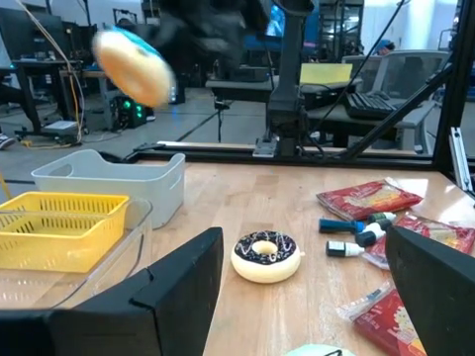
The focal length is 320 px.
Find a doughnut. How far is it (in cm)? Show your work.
Position in the image: (265, 252)
Edges: (231, 257), (300, 257)
Size in the image = 300 - 231 = 69 px
Actual size: about 8.3 cm
Distance from the camera = focal length * actual size / size in the image = 320 * 8.3 / 69 = 38.5 cm
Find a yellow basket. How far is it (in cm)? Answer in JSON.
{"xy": [56, 241], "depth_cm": 35.5}
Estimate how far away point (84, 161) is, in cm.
56.4
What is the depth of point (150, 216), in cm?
47.8
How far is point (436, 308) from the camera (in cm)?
7.9
